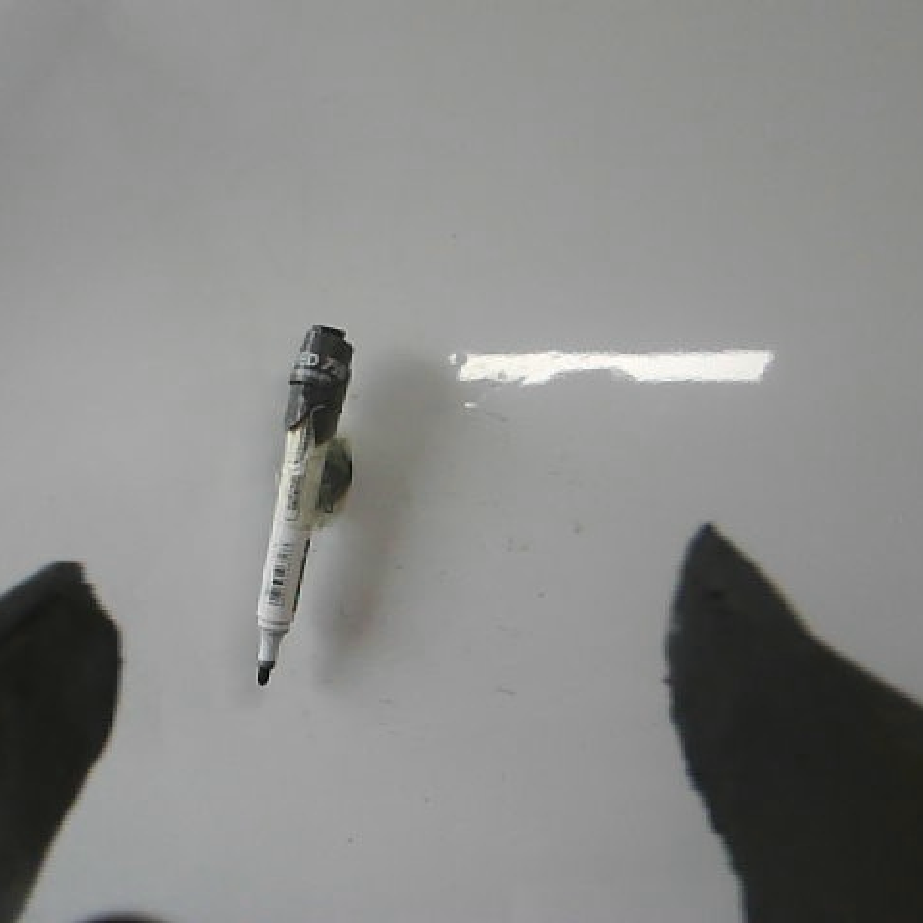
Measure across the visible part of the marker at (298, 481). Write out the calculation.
Real size: about 13.7 cm
Edge pixels: (259, 683), (329, 328)
Size in pixels = sqrt((329 - 259)^2 + (683 - 328)^2) = 362 px
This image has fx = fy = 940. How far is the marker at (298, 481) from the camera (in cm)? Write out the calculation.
Depth = focal length * real size / size in pixels = 940 * 13.7 / 362 = 35.6 cm
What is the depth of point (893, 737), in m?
0.078
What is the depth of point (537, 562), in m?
0.373
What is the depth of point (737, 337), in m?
0.372
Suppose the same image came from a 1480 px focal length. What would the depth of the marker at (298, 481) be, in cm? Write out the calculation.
Depth = focal length * real size / size in pixels = 1480 * 13.7 / 362 = 56.0 cm
